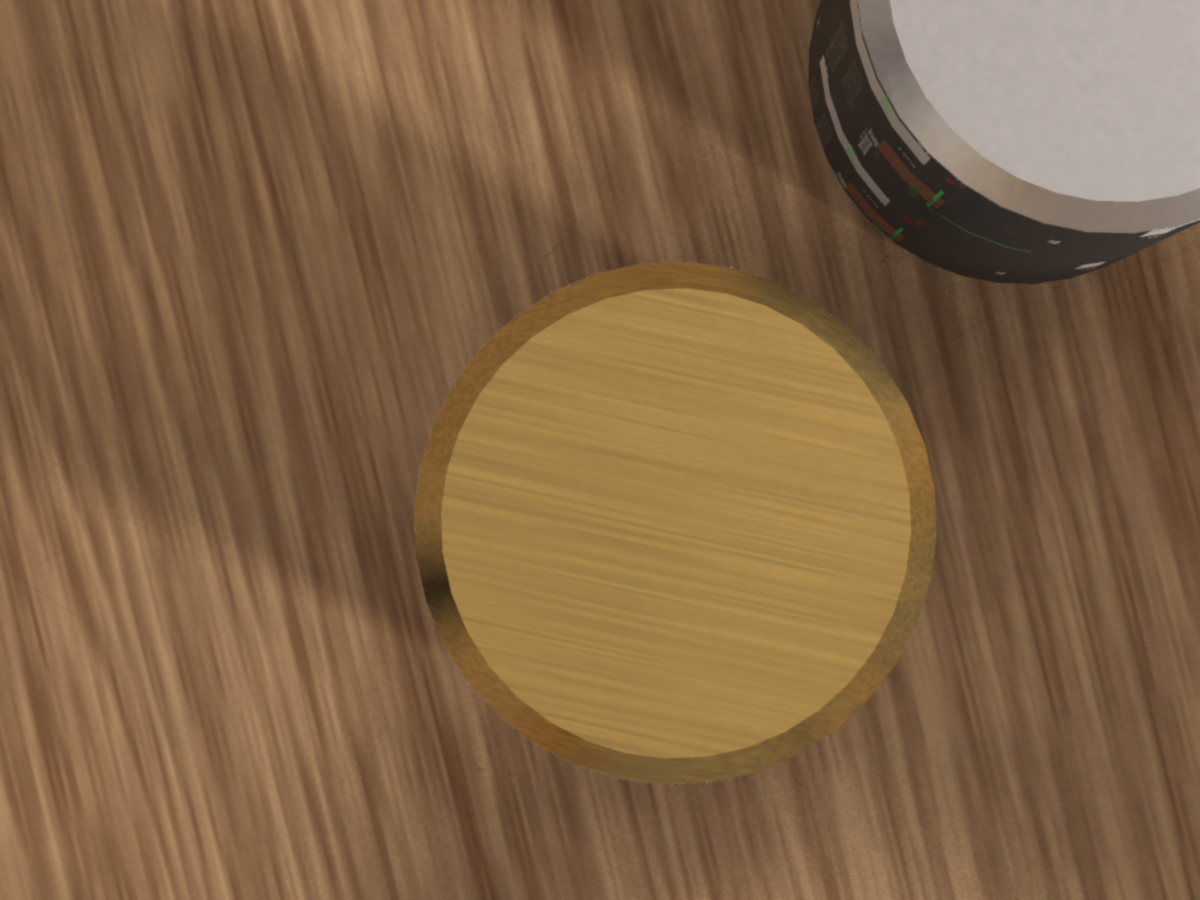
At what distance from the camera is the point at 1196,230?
0.55 metres

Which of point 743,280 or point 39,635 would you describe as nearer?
point 743,280

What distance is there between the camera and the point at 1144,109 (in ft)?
1.43

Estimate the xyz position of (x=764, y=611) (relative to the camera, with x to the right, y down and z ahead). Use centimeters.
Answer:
(2.3, 2.3, 43.4)

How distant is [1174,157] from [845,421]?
59mm

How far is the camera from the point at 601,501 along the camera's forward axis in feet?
1.43

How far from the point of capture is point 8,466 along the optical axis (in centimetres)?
54.5

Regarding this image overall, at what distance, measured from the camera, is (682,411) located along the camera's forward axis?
1.427 feet

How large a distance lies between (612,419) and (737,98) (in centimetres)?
12.7

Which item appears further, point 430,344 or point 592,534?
point 430,344

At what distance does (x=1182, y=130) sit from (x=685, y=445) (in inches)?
3.26

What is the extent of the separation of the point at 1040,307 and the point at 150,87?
161 mm

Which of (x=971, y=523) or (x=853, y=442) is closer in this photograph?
(x=853, y=442)

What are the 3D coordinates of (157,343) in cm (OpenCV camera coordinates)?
(-7.8, -1.9, 54.5)

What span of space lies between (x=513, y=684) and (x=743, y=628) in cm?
3.3

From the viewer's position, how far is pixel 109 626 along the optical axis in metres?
0.54

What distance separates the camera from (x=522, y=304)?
0.55m

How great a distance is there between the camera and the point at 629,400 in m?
0.43

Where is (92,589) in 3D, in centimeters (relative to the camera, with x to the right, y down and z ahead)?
(-8.9, 2.4, 54.5)

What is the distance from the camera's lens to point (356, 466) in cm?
54.5

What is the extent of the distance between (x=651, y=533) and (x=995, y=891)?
0.464 ft
